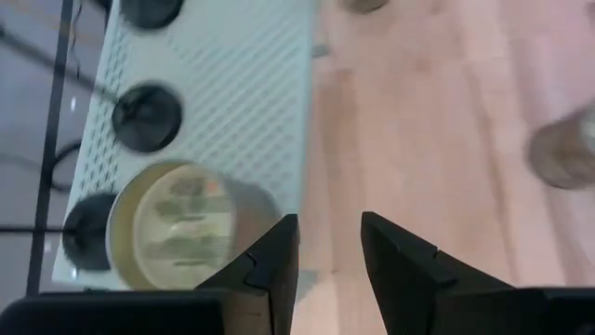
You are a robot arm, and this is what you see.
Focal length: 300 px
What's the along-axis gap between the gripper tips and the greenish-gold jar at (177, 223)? 44 mm
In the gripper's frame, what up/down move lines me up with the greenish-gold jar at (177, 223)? down by 26 mm
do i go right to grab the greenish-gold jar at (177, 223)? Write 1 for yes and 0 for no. 0
